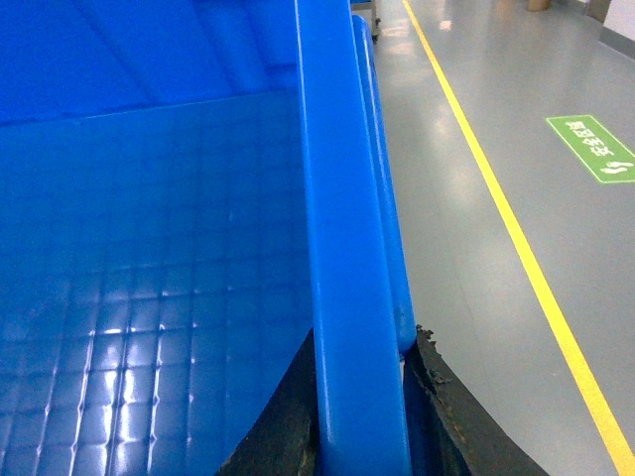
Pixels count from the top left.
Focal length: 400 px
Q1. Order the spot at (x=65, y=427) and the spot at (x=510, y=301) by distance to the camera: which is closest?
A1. The spot at (x=65, y=427).

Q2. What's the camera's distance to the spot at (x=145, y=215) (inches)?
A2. Roughly 10.7 in.

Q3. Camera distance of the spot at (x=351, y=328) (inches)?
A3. Roughly 2.9 in.

